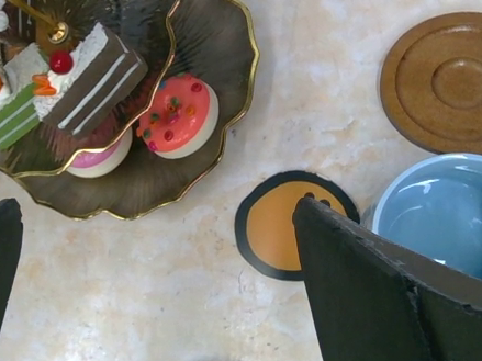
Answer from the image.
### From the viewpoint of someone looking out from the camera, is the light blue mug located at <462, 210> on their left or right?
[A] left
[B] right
B

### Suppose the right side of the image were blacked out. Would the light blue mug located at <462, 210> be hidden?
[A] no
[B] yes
B

